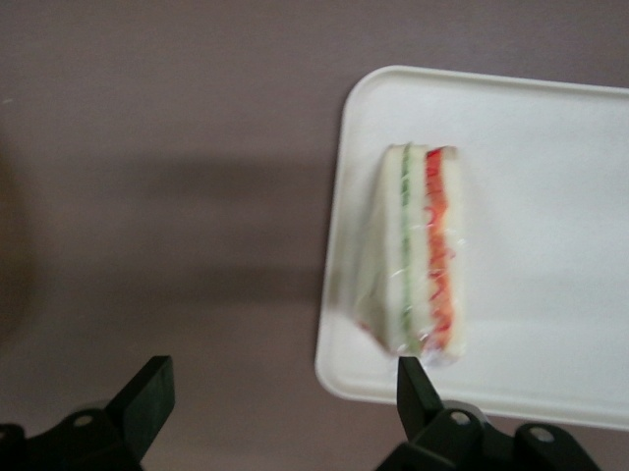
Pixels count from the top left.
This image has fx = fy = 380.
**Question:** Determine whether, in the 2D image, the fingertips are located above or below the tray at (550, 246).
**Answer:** below

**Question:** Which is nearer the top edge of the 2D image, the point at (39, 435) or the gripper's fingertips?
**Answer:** the gripper's fingertips

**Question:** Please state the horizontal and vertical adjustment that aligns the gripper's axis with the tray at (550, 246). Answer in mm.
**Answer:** right by 194, then up by 25

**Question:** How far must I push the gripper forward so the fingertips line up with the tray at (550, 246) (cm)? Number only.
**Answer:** 13.6

